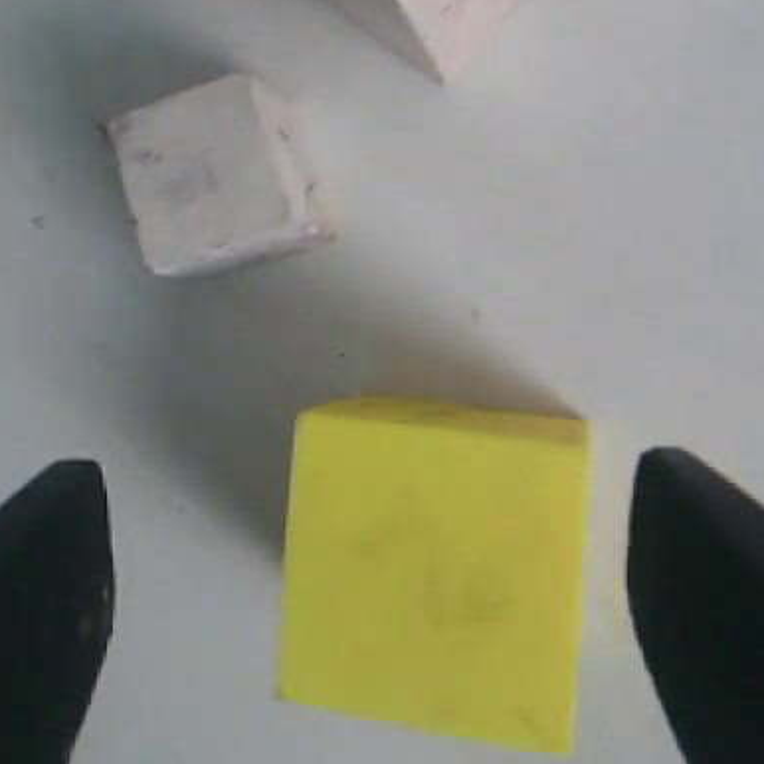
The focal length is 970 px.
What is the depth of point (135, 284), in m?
0.281
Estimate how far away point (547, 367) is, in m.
0.251
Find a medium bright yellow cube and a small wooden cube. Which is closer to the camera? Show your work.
Medium bright yellow cube: pixel (436, 515), depth ~ 19.3 cm
Small wooden cube: pixel (216, 179), depth ~ 23.3 cm
Comparison: 19.3 < 23.3
Closer: medium bright yellow cube
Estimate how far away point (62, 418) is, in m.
0.284
